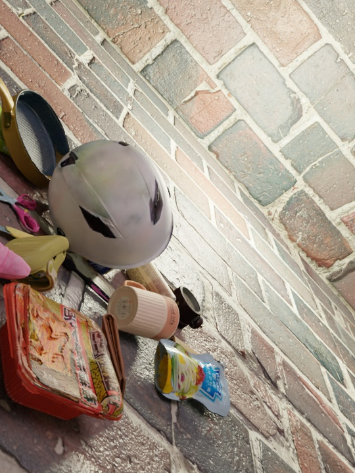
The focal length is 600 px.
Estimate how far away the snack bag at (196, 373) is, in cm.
109.4
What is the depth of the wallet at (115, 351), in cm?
88.6
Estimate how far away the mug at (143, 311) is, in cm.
107.9
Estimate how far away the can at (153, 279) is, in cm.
122.7
